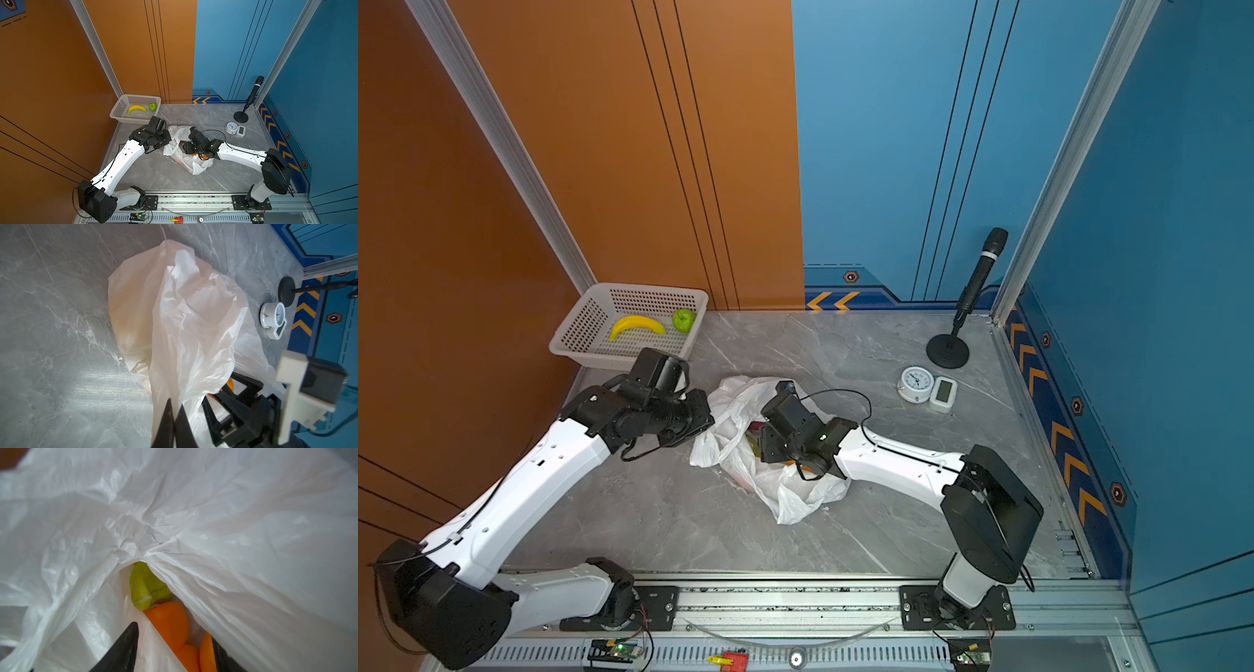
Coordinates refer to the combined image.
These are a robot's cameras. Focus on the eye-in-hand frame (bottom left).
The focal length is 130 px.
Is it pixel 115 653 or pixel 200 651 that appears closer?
pixel 115 653

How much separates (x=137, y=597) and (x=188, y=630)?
0.263 feet

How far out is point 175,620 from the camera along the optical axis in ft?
0.50

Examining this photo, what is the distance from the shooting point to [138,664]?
11.8cm

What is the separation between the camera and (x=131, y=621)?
151 millimetres

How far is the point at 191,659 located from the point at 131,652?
3.61 inches

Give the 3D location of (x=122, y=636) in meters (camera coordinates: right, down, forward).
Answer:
(-0.032, 0.046, 0.078)

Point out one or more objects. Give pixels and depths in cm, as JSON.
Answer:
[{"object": "yellow-green fruit", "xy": [147, 588], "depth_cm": 15.0}]

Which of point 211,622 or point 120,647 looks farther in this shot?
point 211,622

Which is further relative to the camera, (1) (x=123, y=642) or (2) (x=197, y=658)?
(2) (x=197, y=658)

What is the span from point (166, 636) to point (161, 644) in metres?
0.01

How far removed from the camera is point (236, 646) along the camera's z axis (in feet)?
0.45

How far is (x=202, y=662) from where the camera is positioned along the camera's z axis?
0.14m

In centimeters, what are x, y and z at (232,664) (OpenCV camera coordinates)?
(2.8, 5.0, 6.2)

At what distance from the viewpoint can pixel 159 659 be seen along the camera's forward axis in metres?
0.12

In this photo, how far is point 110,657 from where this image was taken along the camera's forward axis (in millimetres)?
63

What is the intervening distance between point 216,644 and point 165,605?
8.6 centimetres

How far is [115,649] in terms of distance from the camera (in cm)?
6.8
